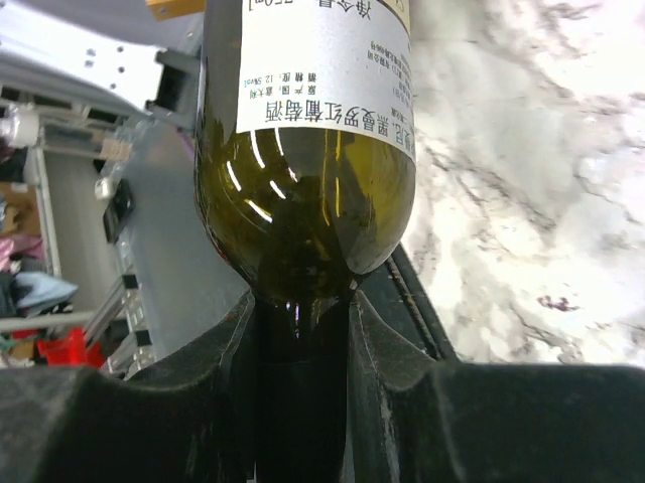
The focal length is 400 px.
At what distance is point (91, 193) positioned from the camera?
7.195ft

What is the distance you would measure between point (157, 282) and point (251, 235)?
66.5cm

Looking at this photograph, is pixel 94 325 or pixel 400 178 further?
pixel 94 325

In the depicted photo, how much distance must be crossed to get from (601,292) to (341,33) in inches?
10.15

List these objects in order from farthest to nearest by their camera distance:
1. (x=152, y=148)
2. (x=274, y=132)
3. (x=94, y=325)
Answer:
(x=94, y=325), (x=152, y=148), (x=274, y=132)

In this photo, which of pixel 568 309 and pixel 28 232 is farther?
pixel 28 232

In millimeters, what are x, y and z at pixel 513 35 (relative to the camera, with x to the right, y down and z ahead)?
(147, -164, 306)

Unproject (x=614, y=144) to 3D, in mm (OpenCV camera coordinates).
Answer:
(193, -67, 261)

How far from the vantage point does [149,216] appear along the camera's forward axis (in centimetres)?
73.3

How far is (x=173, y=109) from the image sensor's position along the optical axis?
38.4cm

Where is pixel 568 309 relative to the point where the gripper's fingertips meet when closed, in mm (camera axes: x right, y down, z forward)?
(178, 27, 128)

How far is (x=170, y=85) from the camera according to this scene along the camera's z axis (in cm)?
37.9

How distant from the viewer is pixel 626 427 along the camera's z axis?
0.030 m

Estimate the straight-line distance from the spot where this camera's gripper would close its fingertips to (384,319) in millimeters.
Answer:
244

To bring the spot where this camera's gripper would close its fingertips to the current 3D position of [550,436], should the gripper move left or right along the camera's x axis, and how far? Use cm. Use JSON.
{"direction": "right", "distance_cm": 2.3}

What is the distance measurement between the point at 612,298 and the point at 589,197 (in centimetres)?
7.0

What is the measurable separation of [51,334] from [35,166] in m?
0.922

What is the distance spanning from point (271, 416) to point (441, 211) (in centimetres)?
27.0

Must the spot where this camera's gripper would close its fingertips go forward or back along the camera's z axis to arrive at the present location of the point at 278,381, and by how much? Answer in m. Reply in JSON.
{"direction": "back", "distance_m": 0.036}

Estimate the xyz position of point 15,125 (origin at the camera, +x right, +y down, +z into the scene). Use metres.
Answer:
(-0.504, -0.194, 0.634)

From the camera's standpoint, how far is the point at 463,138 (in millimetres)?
332

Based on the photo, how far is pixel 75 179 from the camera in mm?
2179

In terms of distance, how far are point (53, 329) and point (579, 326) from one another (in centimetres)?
206.0

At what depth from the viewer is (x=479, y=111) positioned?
323 mm

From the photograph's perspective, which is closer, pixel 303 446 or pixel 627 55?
pixel 303 446

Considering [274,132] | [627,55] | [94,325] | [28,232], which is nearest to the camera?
[274,132]

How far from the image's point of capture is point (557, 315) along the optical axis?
281 mm
